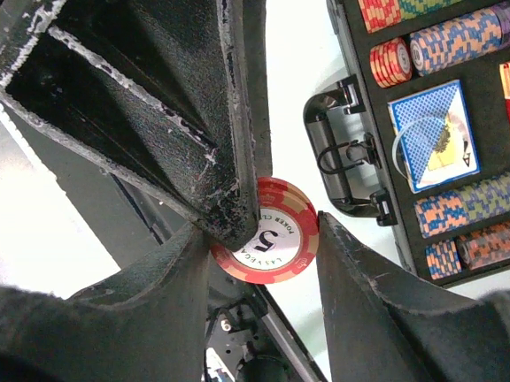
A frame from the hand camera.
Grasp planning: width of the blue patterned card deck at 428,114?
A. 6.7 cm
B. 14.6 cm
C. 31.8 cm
A.
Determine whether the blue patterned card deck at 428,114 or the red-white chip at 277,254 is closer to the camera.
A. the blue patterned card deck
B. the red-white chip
B.
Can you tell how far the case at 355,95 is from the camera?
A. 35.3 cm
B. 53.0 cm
A.
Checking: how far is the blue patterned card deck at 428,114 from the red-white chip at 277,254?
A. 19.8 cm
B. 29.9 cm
B.
